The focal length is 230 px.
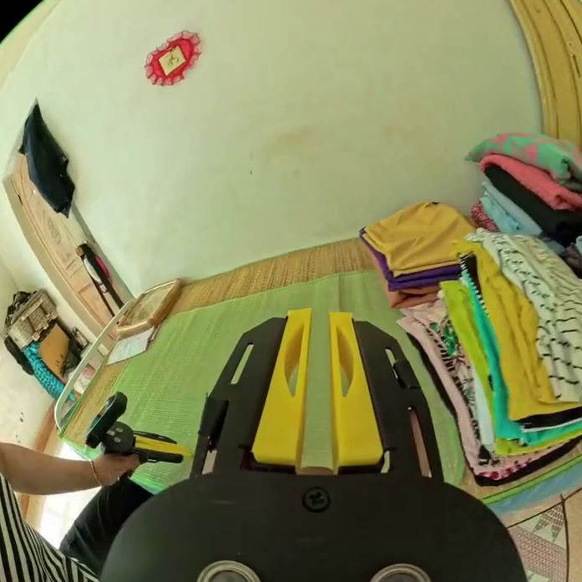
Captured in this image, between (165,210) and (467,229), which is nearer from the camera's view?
(467,229)

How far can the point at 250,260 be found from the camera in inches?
43.81

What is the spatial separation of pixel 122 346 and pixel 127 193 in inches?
29.33

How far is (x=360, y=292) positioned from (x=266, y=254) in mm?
547

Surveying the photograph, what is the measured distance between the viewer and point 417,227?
65.9 centimetres

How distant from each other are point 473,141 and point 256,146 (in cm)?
82.8

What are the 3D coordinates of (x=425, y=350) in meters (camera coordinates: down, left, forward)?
(0.118, -0.276, 0.419)

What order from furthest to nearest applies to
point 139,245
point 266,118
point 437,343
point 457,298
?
point 139,245
point 266,118
point 437,343
point 457,298

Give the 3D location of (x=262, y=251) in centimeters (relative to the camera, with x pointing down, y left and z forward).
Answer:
(-18.1, 13.2, 107.5)

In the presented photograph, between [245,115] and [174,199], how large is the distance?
1.577 ft

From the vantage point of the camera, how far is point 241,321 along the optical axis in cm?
78.3

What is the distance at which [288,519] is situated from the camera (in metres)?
0.035

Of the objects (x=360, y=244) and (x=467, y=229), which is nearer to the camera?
(x=467, y=229)

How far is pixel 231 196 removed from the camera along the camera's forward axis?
94.0cm

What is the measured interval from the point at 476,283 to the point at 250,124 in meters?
0.888

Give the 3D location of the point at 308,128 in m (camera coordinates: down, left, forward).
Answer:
(-0.592, -0.047, 0.744)

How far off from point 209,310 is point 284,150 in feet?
2.227

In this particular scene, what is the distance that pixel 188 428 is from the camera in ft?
1.662

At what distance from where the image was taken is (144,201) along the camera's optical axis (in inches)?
38.90

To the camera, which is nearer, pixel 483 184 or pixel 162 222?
pixel 483 184

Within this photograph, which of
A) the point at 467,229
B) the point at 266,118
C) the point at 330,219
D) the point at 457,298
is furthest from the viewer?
the point at 330,219

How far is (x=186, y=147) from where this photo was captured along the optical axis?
2.718ft

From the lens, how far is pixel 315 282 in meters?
0.793
